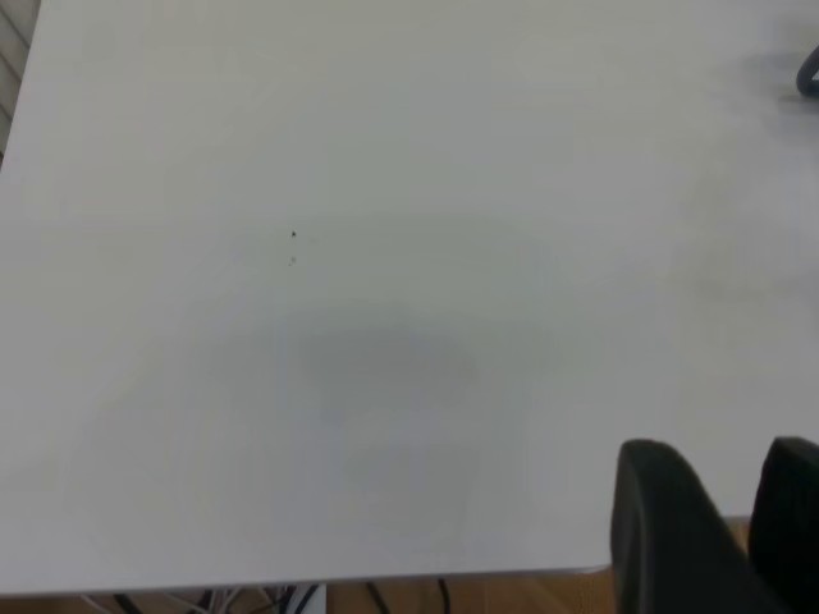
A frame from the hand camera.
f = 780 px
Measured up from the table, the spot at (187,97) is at 0.0cm.
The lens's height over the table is 45.9cm.
